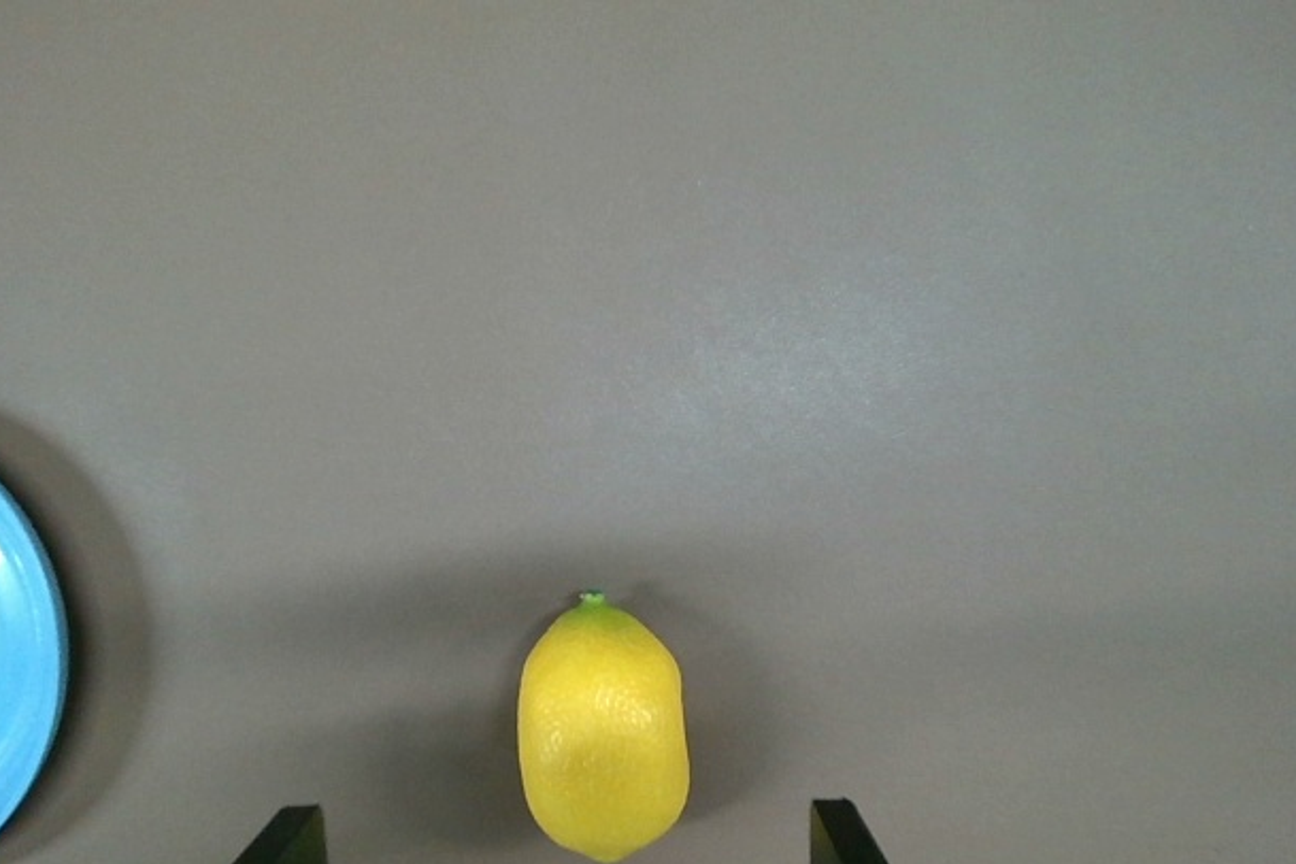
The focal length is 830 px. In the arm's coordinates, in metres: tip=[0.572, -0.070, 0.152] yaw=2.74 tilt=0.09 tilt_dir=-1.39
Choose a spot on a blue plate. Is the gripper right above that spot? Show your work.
Blue plate: pixel (3, 616)
Going straight down, the gripper lands at: (604, 686)
Offset right in the image ≈ -0.238 m
Offset up in the image ≈ 0.017 m
Image right, in the arm's axes = (cos(yaw), sin(yaw)) = (cos(2.74), sin(2.74)) = (-0.920, 0.391)
Image up, in the arm's axes = (-sin(yaw), cos(yaw)) = (-0.391, -0.920)
Move = offset right × image right + offset up × image up = -0.238 × (-0.920, 0.391) + 0.017 × (-0.391, -0.920) = (0.212, -0.109) m
Goal = tip + move = (0.572, -0.070) + (0.212, -0.109) = (0.784, -0.179) m
Distance to move = √(0.212² + (-0.109)²) = 0.238 m
Lined up (within 0.02 m)? 0.238 ≥ 0.02, so no
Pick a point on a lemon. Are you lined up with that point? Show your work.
Lemon: pixel (603, 718)
Going straight down, the gripper lands at: (604, 686)
Offset right in the image ≈ 0.000 m
Offset up in the image ≈ -0.010 m
Image right, in the arm's axes = (cos(yaw), sin(yaw)) = (cos(2.74), sin(2.74)) = (-0.920, 0.391)
Image up, in the arm's axes = (-sin(yaw), cos(yaw)) = (-0.391, -0.920)
Move = offset right × image right + offset up × image up = 0.000 × (-0.920, 0.391) + (-0.010) × (-0.391, -0.920) = (0.004, 0.009) m
Goal = tip + move = (0.572, -0.070) + (0.004, 0.009) = (0.576, -0.061) m
Distance to move = √(0.004² + 0.009²) = 0.010 m
Lined up (within 0.02 m)? 0.010 < 0.02, so yes
